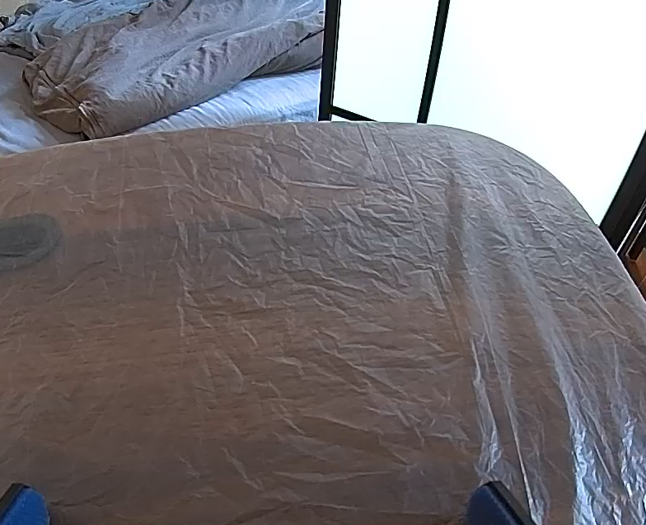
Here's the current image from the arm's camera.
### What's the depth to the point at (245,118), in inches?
43.8

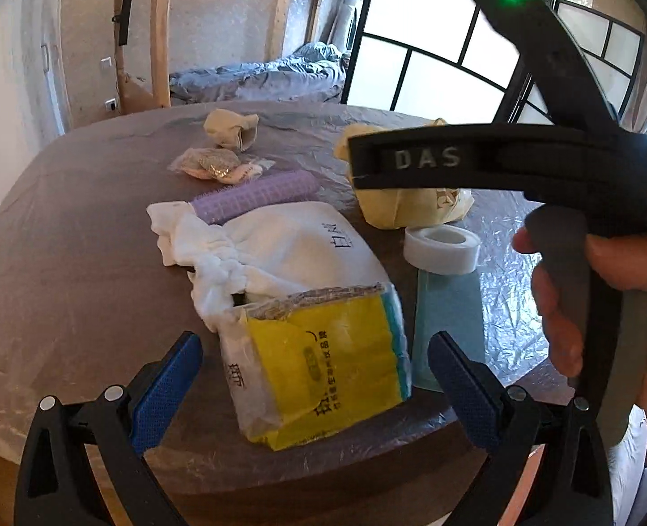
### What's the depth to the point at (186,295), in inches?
5.1

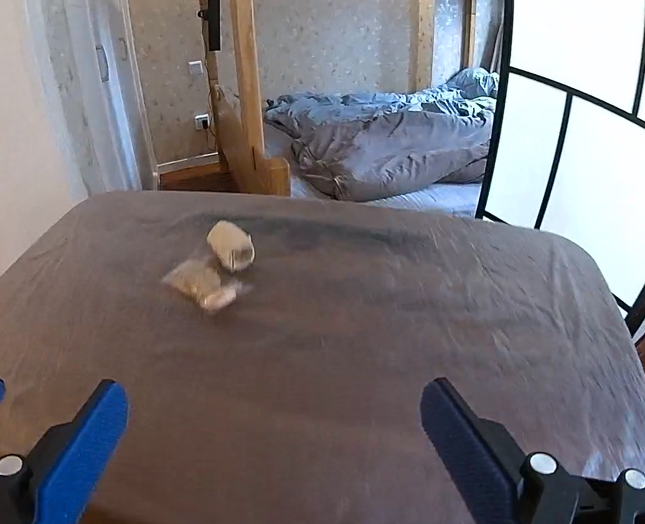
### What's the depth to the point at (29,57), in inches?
15.9

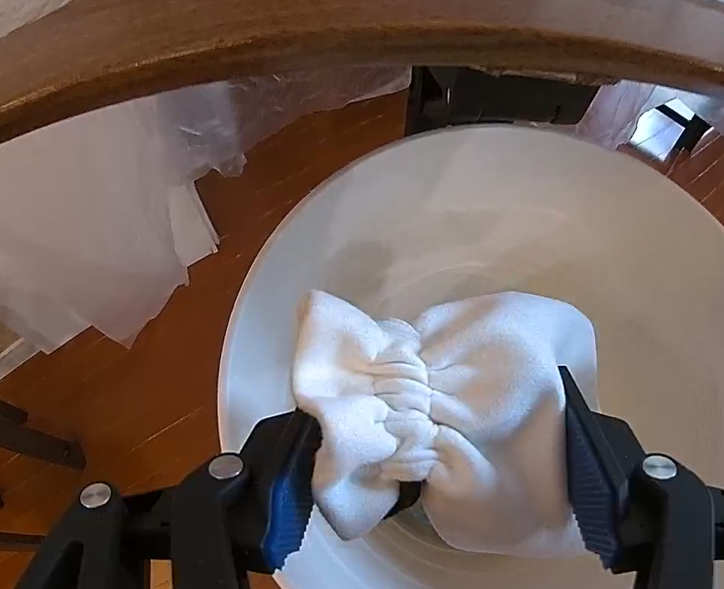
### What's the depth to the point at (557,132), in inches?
8.1

